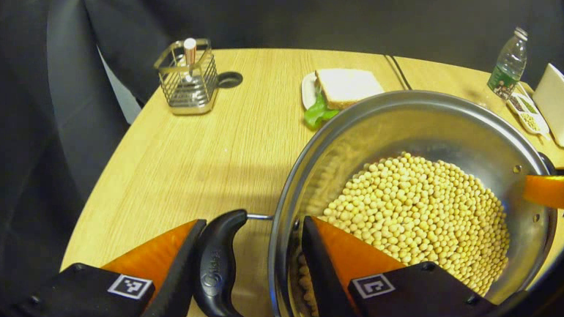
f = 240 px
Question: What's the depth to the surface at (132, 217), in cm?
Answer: 27.9 cm

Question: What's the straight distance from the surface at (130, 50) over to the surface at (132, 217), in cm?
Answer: 59.6 cm

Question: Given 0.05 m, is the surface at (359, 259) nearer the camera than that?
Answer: no

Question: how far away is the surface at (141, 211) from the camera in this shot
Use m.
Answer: 0.286 m

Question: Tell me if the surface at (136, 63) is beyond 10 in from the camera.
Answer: yes

